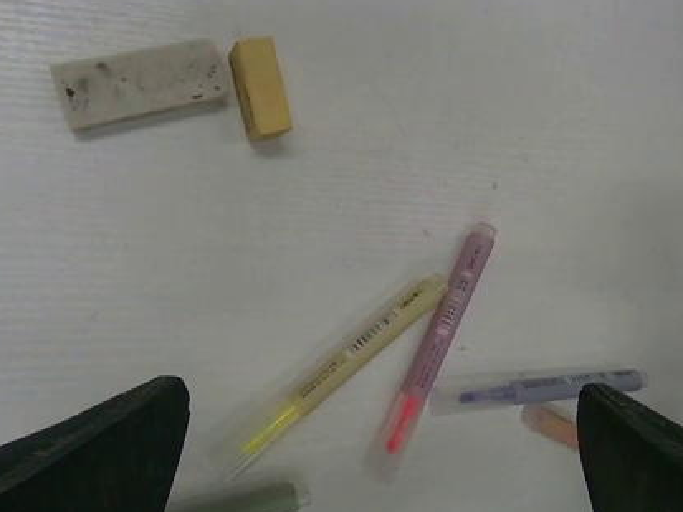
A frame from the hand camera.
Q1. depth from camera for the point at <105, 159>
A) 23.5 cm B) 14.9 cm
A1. A)

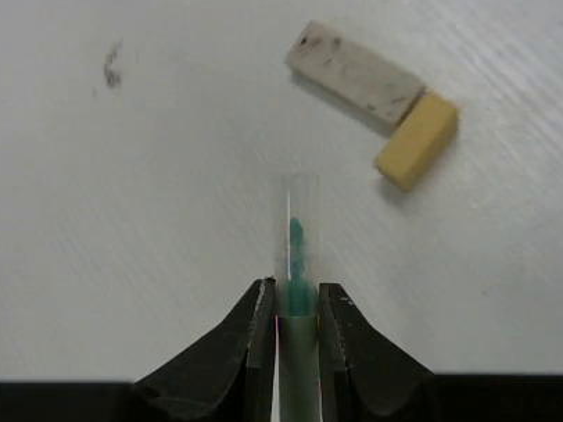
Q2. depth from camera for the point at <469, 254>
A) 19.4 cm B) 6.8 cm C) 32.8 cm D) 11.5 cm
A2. A)

